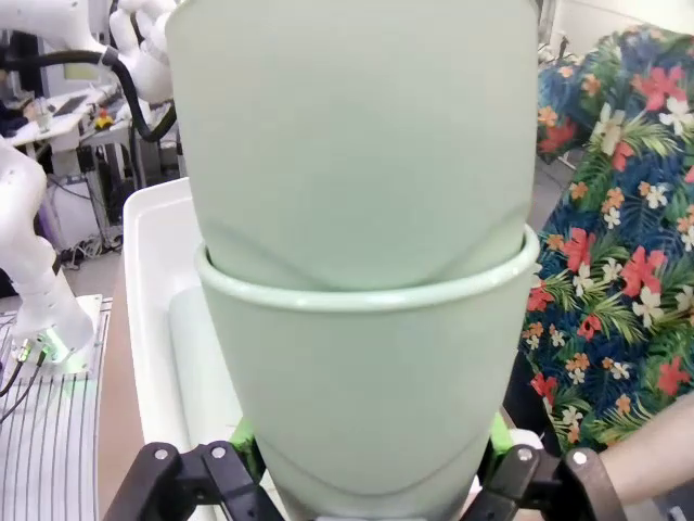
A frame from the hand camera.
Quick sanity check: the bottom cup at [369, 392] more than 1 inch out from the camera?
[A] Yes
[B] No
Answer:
A
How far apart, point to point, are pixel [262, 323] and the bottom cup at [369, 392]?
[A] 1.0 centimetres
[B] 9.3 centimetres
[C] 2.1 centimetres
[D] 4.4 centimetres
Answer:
C
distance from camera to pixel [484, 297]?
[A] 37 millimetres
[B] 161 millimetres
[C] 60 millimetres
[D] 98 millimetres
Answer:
C
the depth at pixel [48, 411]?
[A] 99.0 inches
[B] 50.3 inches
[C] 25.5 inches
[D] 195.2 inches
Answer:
C
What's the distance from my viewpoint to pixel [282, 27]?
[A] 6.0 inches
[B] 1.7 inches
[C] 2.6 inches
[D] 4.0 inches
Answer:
B
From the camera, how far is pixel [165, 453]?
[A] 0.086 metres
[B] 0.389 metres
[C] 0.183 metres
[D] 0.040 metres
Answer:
A
